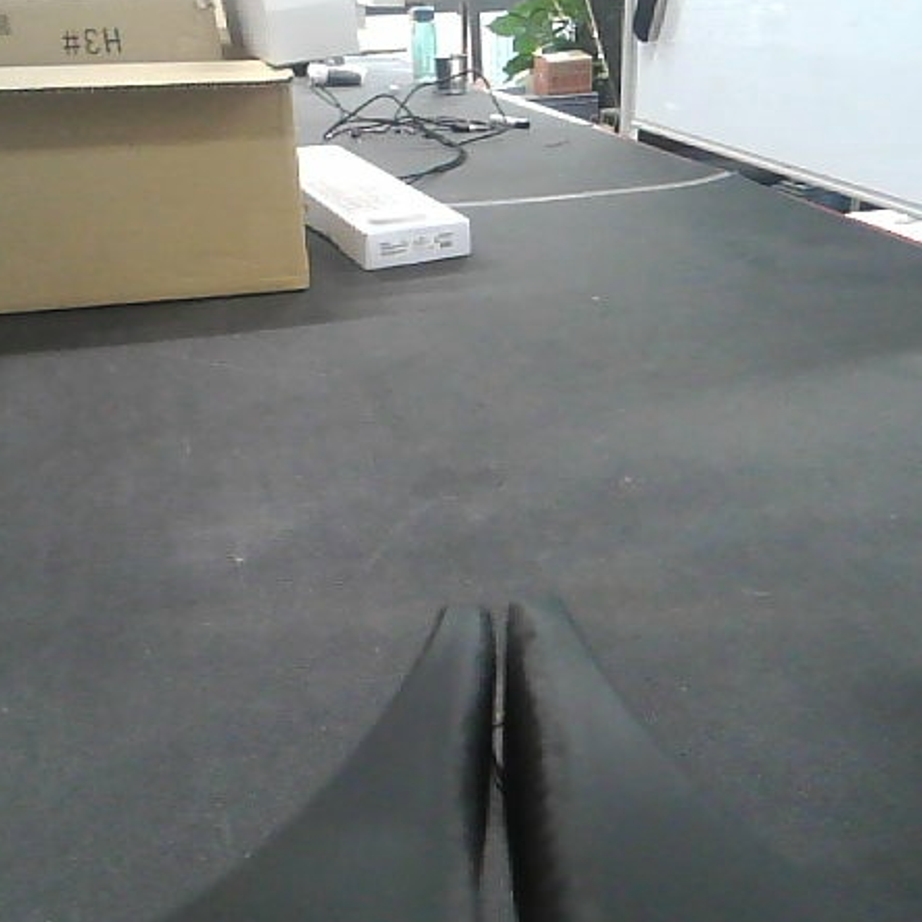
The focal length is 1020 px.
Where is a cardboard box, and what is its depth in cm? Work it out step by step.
Location: (121, 183)
Endpoints: (73, 70), (84, 304)
Apparent size = sqrt((84 - 73)**2 + (304 - 70)**2) = 234 px
Real size ~ 24.2 cm
Depth = focal length * real size / apparent size = 1020 * 24.2 / 234 = 105.5 cm
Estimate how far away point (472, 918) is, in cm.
6.6
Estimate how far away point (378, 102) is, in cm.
251.0
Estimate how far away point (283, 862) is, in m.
0.072
